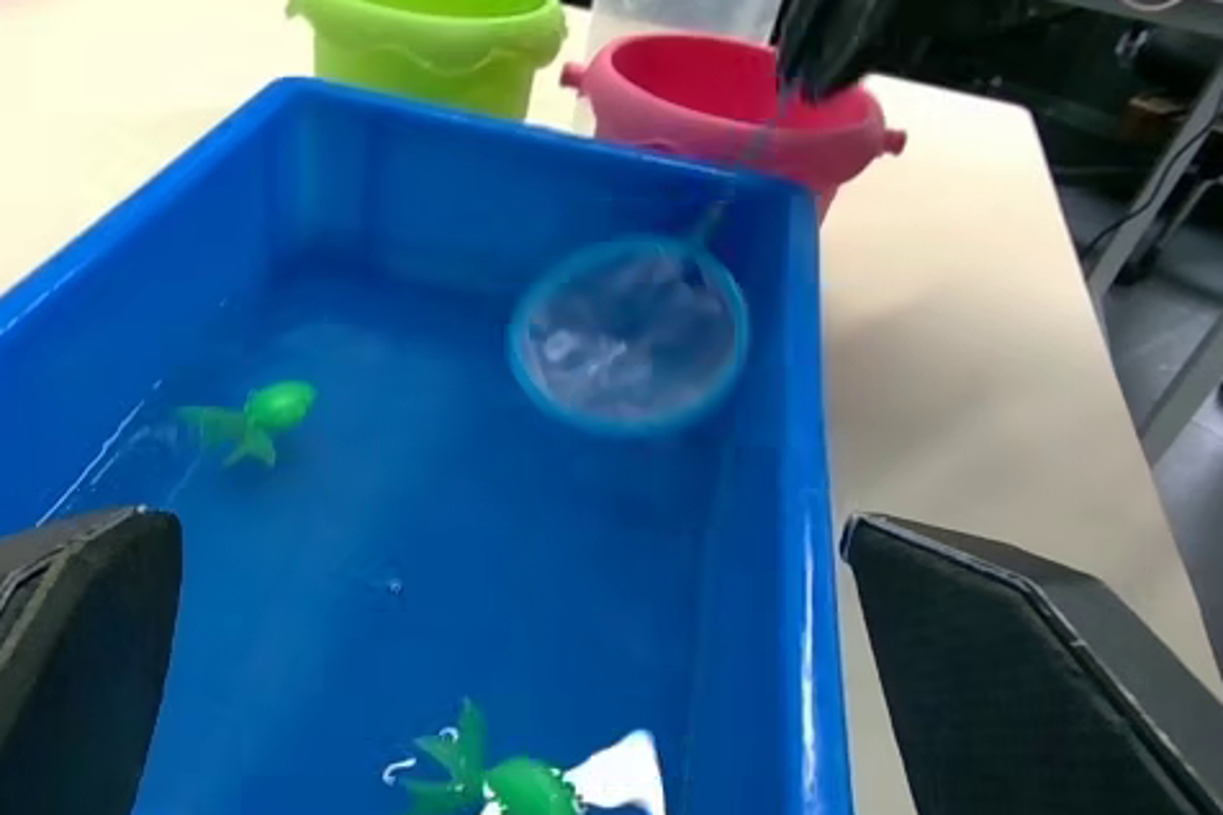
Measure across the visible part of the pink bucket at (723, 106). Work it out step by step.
Real size: about 11.0 cm
Edges: (594, 60), (872, 160)
Apparent size = sqrt((872 - 594)^2 + (160 - 60)^2) = 295 px
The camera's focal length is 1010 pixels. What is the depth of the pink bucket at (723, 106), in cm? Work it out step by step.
Distance = focal length * real size / apparent size = 1010 * 11.0 / 295 = 37.7 cm
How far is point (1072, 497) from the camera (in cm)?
36.8
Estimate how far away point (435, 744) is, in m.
0.229
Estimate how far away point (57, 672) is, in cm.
6.7
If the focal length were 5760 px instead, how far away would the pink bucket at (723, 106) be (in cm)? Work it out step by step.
Distance = focal length * real size / apparent size = 5760 * 11.0 / 295 = 214.8 cm
